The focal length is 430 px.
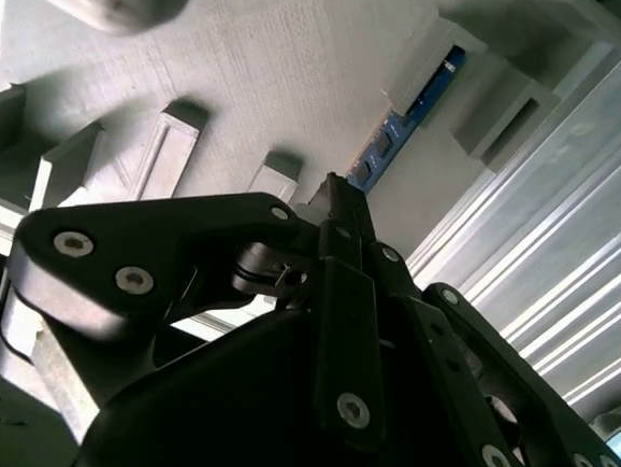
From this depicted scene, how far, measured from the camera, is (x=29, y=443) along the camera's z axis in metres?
1.650

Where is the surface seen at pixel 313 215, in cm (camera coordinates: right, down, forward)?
(0.1, -0.6, 13.7)

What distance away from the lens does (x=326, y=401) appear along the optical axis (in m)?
0.066

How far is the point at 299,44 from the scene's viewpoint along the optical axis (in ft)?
0.553

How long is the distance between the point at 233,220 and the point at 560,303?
0.221 metres

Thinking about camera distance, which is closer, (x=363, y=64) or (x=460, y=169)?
(x=363, y=64)

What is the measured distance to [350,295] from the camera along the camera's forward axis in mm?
94

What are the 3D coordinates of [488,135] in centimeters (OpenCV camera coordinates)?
(6.8, -3.7, 16.2)

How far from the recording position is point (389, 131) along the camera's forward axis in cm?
17.3

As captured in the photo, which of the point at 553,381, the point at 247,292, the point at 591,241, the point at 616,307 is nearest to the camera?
the point at 247,292

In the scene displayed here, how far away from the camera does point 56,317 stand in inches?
2.82

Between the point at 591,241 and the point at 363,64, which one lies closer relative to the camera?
the point at 363,64

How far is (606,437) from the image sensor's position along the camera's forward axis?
0.853 ft

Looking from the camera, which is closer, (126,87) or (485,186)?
(126,87)

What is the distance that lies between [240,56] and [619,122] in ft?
0.553

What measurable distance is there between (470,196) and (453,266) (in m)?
0.043

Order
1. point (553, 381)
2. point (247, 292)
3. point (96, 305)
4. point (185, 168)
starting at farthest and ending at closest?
point (553, 381) → point (185, 168) → point (247, 292) → point (96, 305)

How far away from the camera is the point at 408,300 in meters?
0.104

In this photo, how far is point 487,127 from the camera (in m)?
0.164

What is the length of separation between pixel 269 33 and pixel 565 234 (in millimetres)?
177

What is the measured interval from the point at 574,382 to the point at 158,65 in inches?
12.25

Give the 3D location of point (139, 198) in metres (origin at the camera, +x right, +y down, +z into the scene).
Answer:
(-0.080, -0.016, 0.198)
